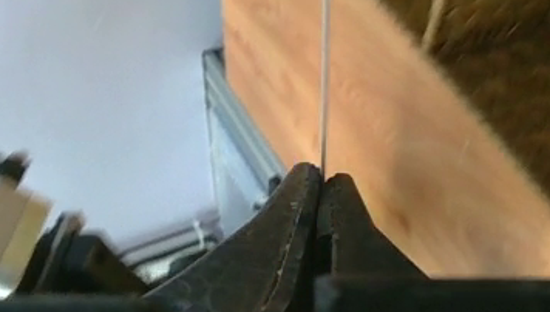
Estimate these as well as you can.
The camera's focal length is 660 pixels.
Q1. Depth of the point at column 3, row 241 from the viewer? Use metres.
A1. About 0.25m.

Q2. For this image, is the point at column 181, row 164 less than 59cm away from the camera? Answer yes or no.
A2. No.

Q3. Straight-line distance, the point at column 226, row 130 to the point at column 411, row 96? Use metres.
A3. About 0.44m.

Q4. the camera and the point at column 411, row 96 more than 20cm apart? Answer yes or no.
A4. Yes.

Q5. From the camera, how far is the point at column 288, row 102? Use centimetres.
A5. About 59cm.

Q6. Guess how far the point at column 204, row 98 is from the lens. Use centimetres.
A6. About 85cm.

